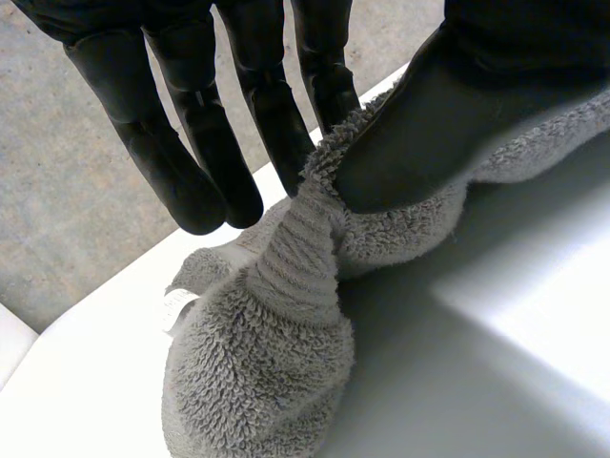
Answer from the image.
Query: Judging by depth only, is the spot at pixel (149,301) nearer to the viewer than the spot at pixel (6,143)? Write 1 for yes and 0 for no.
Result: 1
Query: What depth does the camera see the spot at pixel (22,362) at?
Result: ~554 millimetres.
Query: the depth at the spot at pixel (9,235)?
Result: ~608 millimetres.
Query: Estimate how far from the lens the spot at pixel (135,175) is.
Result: ~650 millimetres.
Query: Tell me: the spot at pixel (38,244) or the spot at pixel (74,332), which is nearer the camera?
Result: The spot at pixel (74,332).
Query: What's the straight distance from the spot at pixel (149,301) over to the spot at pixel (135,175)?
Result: ~298 millimetres.
